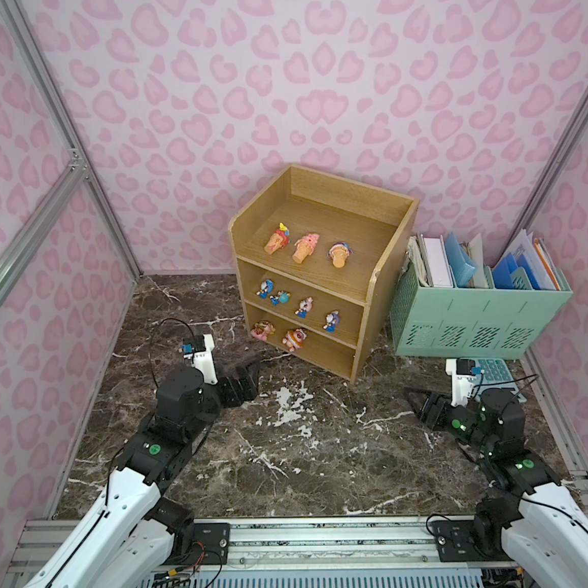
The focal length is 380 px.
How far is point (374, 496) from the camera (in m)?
0.81
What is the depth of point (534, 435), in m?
0.89
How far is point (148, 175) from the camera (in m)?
1.01
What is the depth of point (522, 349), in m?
0.97
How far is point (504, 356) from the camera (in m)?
1.01
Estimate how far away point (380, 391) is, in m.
0.97
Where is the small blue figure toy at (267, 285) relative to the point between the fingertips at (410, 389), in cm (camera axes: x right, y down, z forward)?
-31.4, -22.6, 12.3
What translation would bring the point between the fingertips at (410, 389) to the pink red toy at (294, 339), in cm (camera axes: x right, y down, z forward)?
-24.9, -8.8, 19.0
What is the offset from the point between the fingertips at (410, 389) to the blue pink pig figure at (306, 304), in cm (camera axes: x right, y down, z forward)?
-22.0, -18.0, 8.3
